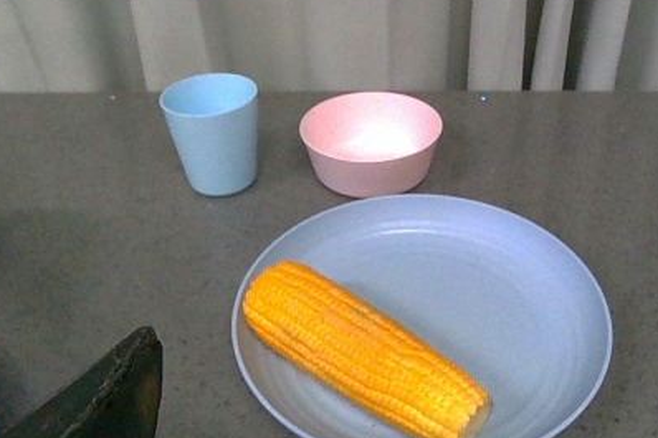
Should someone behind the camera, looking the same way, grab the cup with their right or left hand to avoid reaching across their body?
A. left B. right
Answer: A
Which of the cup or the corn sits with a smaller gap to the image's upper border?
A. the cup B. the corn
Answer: A
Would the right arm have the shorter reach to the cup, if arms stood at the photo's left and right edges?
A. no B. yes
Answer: A
